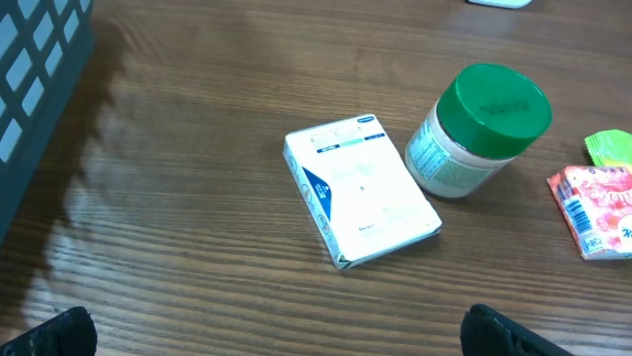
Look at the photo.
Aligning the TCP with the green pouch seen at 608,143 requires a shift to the right.
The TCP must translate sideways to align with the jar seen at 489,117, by 0.133 m to the right.
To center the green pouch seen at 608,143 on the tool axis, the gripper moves 0.291 m to the right and 0.022 m down.
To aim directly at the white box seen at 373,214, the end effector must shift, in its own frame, down.
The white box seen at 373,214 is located 0.173 m from the end effector's fingertips.
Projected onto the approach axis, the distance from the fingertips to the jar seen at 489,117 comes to 0.155 m.
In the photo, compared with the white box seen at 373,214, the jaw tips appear lower.
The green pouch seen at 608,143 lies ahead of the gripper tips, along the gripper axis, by 0.234 m.
